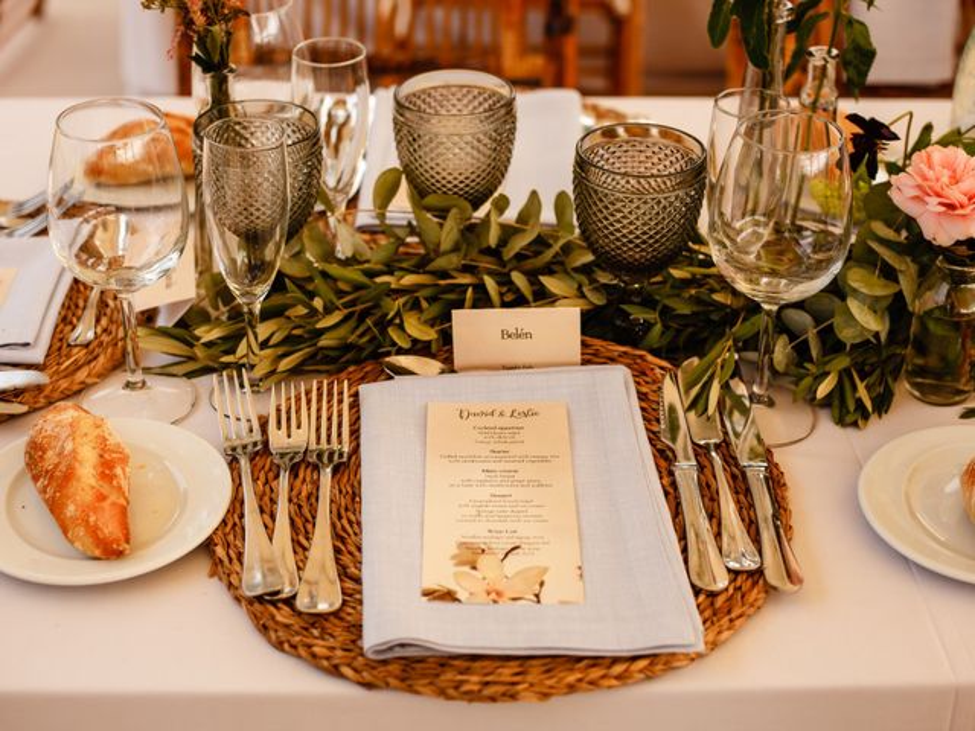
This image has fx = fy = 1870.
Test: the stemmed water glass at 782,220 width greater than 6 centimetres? Yes.
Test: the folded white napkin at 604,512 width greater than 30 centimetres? No.
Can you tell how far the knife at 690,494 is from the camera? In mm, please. 1258 millimetres.
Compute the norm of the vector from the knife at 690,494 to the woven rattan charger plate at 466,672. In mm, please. 219 millimetres.
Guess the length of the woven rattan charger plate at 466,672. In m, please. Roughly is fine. 0.34 metres.
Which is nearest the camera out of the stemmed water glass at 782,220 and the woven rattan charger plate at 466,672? The woven rattan charger plate.
